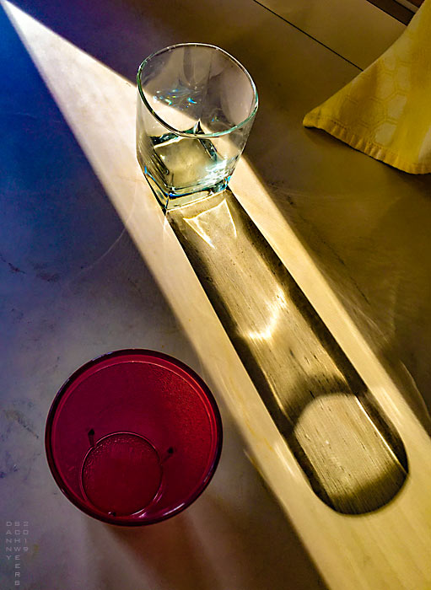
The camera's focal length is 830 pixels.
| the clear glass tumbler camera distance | 59.4 cm |
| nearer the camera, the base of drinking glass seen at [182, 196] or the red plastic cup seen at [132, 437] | the red plastic cup |
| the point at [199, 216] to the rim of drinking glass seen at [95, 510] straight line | 24.2 cm |
